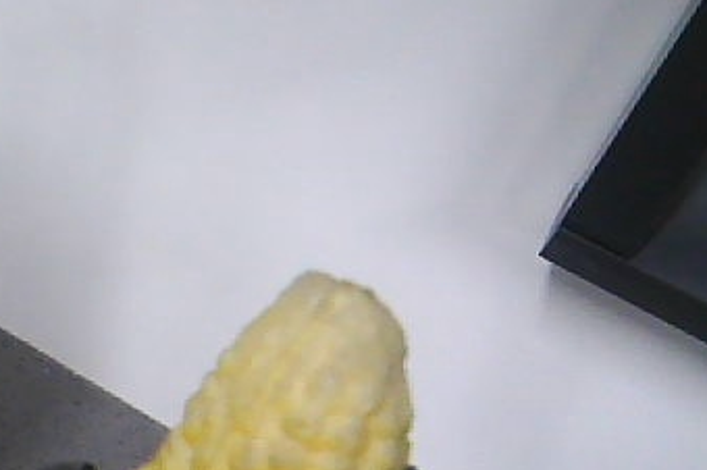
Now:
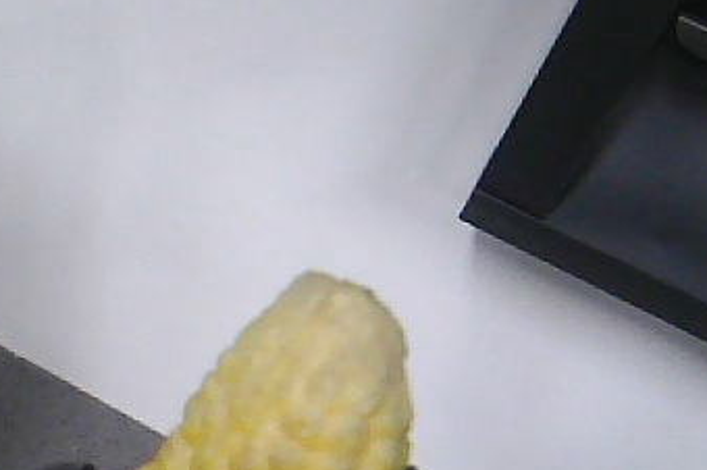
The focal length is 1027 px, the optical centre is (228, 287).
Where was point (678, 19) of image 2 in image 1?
out of view
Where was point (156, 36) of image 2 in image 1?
[232, 62]
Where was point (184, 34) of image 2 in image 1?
[260, 60]
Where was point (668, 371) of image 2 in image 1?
out of view
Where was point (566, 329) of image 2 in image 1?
[642, 369]
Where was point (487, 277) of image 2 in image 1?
[561, 313]
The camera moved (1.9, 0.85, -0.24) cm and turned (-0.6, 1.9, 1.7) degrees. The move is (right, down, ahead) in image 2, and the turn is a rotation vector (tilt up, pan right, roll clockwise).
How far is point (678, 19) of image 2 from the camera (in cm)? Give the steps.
Match in image 1: out of view, so can't triangulate
Estimated depth: about 39.5 cm
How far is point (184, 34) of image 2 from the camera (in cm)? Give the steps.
Match in image 1: (260, 60)
Lens distortion: small
Without the rotation = (260, 60) rotated by (0.6, -1.9, -1.7) degrees = (219, 48)
Disparity in x = 219 - 184 = 35 px
Pixels from centre = 219 - 228 = -9 px
Depth = (focal length * move right - pixels from centre * move ahead) / disparity = (1027 * 1.9 - (-9) * (-0.24)) / 35 = (1951.3 - 2.16) / 35 = 1949.14 / 35 = 55.7 cm
